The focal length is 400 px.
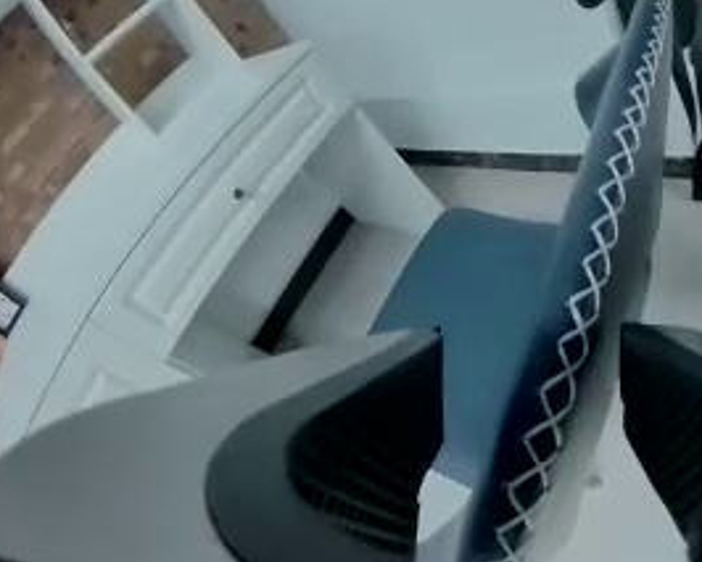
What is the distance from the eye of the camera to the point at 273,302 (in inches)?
61.14

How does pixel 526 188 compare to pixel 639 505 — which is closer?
pixel 639 505

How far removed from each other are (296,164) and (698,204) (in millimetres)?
940

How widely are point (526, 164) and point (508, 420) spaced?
1197 millimetres

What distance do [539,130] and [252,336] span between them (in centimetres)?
118.5

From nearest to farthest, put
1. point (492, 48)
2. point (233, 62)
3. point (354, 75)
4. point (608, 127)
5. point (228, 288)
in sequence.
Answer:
point (608, 127) < point (492, 48) < point (233, 62) < point (354, 75) < point (228, 288)

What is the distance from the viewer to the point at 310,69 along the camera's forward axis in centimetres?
74.7

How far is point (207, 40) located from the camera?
96.4 cm

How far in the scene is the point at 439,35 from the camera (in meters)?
0.878

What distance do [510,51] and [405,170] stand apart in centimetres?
39.8

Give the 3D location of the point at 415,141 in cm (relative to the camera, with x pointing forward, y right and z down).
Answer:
(141.8, 21.6, -50.5)

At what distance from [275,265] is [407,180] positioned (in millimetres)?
690

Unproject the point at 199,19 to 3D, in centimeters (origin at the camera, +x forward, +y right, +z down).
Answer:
(91.8, -43.3, -60.1)

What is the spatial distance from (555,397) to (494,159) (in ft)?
4.112

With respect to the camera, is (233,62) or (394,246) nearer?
(233,62)

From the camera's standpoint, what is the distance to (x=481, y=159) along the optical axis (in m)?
1.255

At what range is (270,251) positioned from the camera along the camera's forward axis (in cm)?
150.0

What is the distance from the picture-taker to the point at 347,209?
5.308 ft

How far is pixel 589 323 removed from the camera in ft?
0.313

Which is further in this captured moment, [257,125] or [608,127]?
[257,125]

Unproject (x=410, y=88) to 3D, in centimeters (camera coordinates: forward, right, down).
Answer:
(115.9, 15.4, -59.1)

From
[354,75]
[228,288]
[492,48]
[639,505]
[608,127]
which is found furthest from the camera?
[228,288]

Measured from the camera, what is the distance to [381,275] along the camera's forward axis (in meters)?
1.412
